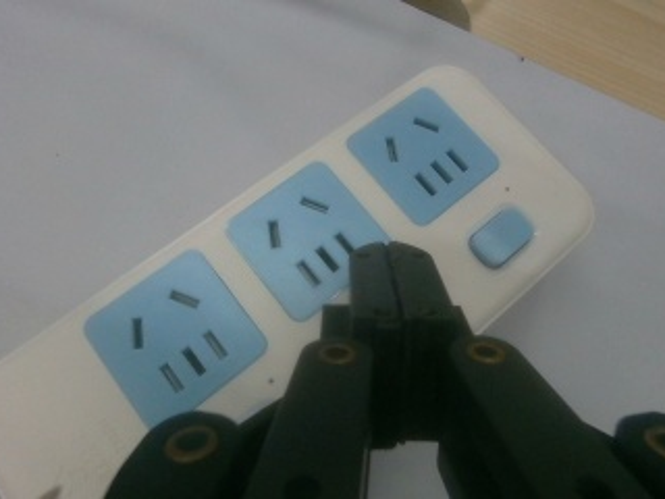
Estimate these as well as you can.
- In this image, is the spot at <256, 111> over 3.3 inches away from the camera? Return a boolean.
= true
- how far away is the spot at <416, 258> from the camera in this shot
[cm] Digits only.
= 9.3
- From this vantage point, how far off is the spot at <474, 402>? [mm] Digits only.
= 61
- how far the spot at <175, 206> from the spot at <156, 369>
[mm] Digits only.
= 62
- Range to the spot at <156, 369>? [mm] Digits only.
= 111
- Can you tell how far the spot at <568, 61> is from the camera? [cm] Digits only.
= 20.7
